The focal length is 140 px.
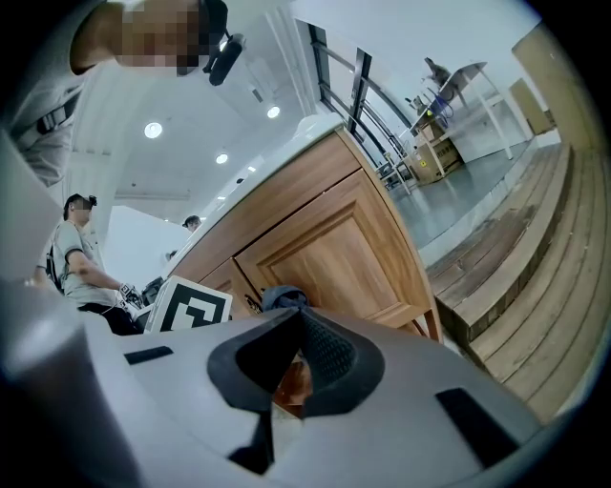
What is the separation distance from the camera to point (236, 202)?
0.238 metres

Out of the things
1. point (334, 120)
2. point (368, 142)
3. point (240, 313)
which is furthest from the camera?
point (368, 142)

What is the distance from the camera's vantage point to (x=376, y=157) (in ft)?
13.091

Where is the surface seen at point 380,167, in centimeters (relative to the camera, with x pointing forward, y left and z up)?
(369.5, -228.1, 210.3)

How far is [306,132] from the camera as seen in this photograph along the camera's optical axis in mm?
193

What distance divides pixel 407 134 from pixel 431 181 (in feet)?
5.807

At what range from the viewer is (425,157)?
134.5 centimetres

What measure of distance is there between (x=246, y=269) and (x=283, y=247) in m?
0.087

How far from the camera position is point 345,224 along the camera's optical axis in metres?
0.219

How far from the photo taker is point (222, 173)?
5984mm

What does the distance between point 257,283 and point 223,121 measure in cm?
625.3

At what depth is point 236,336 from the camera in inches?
2.45

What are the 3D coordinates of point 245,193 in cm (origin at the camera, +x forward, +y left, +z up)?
(23.2, 9.7, 7.7)

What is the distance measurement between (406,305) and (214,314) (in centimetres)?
28.9

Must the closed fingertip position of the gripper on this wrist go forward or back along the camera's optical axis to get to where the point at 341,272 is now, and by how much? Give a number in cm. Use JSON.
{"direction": "forward", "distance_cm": 12.6}

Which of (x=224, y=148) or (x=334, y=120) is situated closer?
(x=334, y=120)

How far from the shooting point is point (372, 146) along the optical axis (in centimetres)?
377.0

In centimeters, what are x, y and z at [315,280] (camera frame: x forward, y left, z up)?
(24.4, -2.2, -7.3)

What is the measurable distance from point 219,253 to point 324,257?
0.675 ft

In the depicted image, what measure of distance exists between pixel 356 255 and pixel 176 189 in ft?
25.111

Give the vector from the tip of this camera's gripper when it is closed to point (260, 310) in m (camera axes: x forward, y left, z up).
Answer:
(0.157, 0.078, -0.090)

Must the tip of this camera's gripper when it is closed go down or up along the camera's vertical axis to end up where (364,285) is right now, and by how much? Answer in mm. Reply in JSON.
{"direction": "down", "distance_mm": 27}

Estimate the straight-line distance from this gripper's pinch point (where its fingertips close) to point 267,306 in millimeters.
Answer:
132

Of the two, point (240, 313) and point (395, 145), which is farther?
point (395, 145)

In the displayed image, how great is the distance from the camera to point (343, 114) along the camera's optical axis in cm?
394.8

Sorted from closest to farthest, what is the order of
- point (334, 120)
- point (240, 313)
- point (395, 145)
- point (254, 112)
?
1. point (334, 120)
2. point (240, 313)
3. point (395, 145)
4. point (254, 112)

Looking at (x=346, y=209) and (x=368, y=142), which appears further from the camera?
(x=368, y=142)
